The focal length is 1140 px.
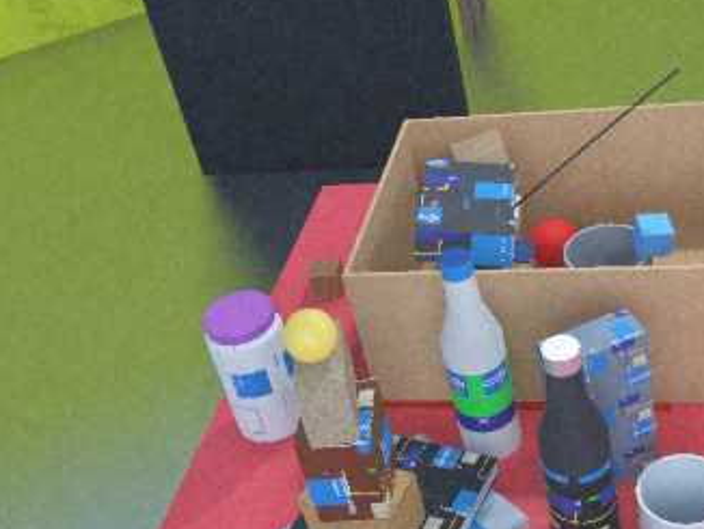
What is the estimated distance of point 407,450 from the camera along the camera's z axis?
111.7cm

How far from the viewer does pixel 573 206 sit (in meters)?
1.368

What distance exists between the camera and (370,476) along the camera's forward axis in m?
0.946

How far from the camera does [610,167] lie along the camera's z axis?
132.2cm

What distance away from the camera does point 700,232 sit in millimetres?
1332

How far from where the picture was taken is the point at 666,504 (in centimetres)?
100.3

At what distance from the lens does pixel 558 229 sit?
1.300 metres

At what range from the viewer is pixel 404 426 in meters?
1.191
